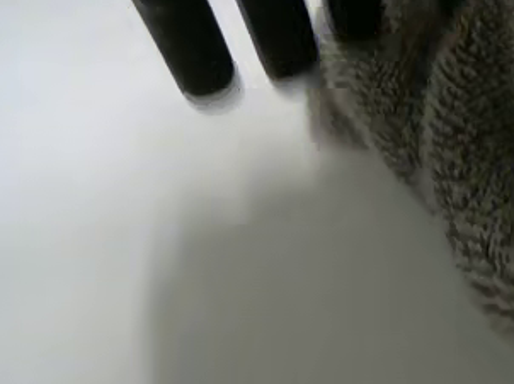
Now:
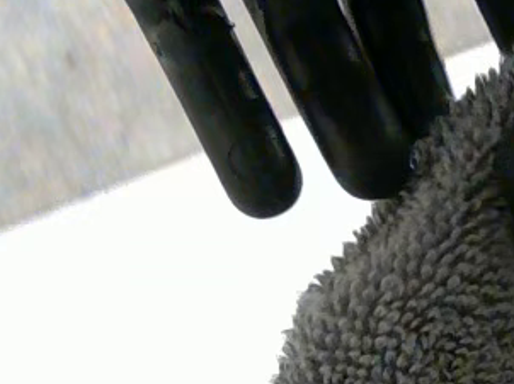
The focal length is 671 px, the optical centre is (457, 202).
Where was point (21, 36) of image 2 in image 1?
out of view
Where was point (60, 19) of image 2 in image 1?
out of view
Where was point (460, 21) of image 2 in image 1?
out of view
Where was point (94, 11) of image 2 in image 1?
out of view
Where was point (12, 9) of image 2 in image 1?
out of view
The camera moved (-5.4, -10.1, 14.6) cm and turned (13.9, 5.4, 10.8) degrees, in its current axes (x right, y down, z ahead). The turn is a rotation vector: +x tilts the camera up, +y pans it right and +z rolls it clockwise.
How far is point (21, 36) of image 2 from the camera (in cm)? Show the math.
Match in image 1: out of view, so can't triangulate
Depth ≈ 45.3 cm
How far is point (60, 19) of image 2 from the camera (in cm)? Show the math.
Match in image 1: out of view, so can't triangulate
Depth ≈ 46.0 cm
